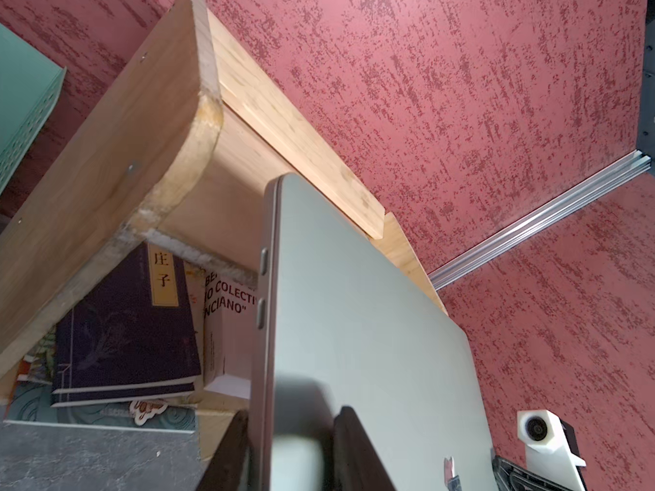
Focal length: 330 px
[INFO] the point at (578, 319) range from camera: 72.6 cm
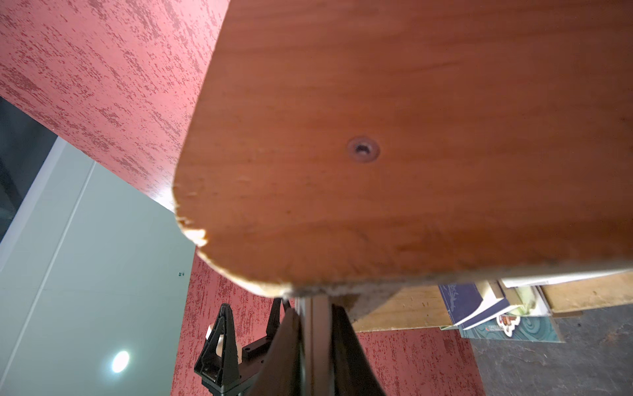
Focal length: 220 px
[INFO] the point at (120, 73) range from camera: 32.1 cm
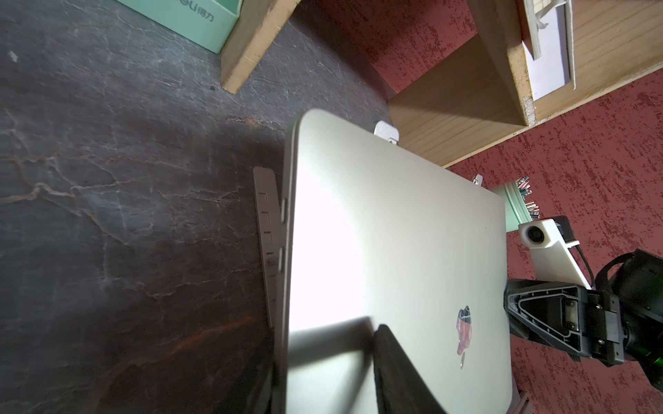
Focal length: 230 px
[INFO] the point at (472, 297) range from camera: 18.7 cm
